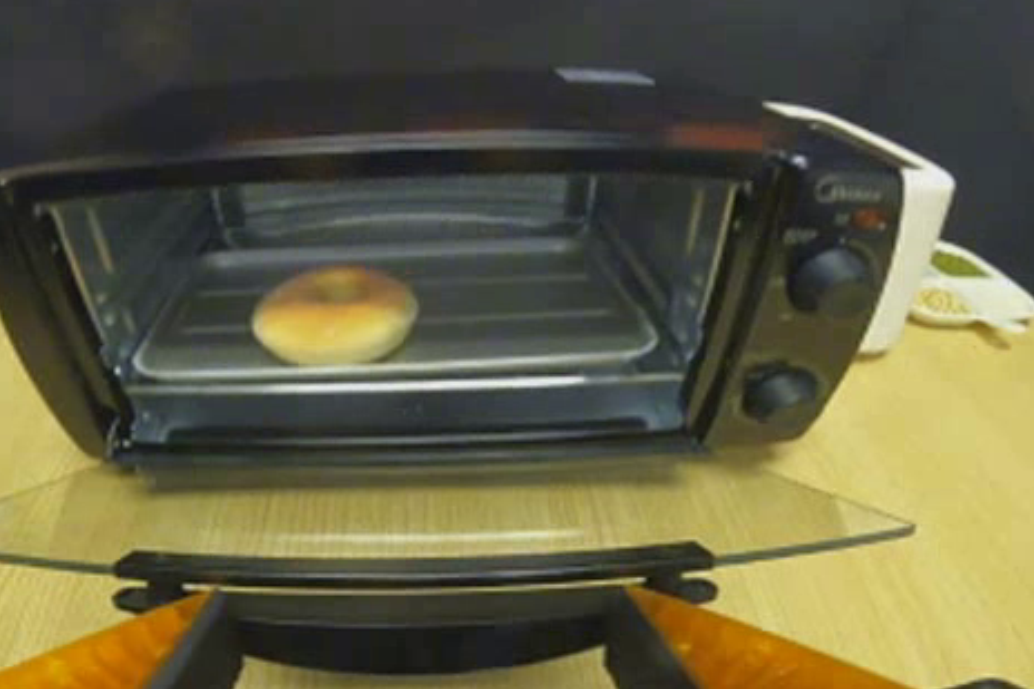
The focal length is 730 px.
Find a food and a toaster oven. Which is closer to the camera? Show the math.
Food: pixel (335, 317), depth ≈ 31.7 cm
Toaster oven: pixel (440, 284), depth ≈ 39.6 cm
Depths: 31.7 < 39.6
Closer to the camera: food
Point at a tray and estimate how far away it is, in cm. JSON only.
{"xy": [520, 335], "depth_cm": 34.1}
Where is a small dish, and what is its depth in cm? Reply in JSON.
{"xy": [974, 297], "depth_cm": 50.0}
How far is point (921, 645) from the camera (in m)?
0.238
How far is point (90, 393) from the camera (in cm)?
31.4
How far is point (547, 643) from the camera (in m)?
0.145
